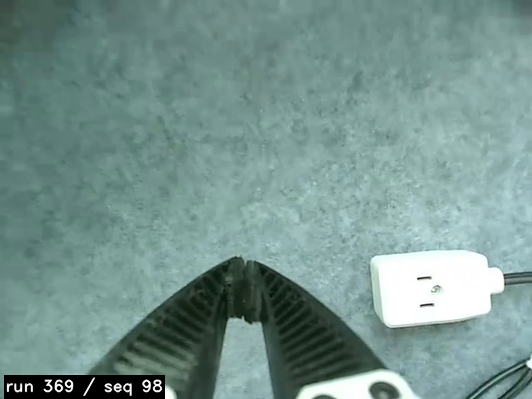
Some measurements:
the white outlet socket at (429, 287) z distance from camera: 16.7cm
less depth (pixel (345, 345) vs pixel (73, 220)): Pixel (345, 345)
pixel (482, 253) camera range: 18.6cm
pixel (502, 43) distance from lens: 18.3cm
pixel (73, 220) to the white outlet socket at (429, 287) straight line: 17.8cm
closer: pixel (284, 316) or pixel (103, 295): Pixel (284, 316)
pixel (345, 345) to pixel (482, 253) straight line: 12.7cm
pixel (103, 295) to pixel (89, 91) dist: 10.5cm
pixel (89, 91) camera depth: 19.3cm
